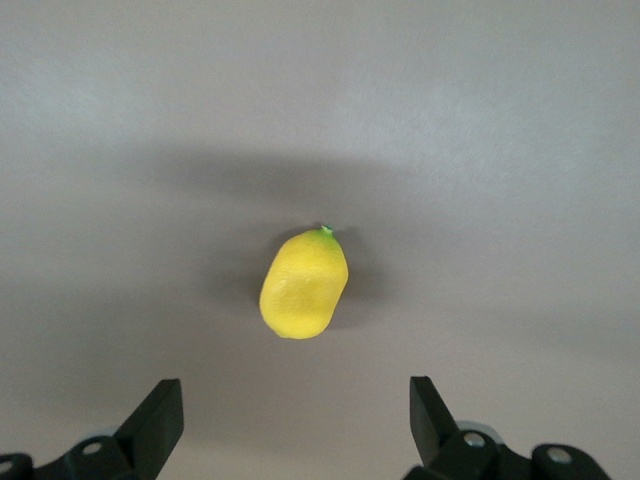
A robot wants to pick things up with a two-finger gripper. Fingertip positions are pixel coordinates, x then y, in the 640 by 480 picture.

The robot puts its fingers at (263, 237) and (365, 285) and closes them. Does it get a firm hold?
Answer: Yes

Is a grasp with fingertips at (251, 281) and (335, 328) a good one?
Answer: Yes

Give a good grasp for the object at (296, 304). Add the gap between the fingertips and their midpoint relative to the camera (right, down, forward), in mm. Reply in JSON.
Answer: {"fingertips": [[259, 260], [351, 300]], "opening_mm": 79, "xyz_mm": [-13, 31, 306]}

